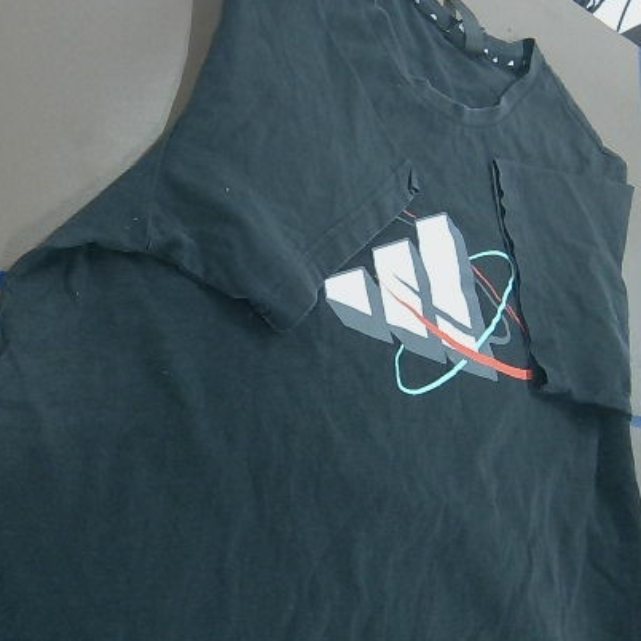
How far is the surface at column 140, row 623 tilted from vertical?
90°.
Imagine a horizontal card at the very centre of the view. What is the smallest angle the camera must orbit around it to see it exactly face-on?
40°.
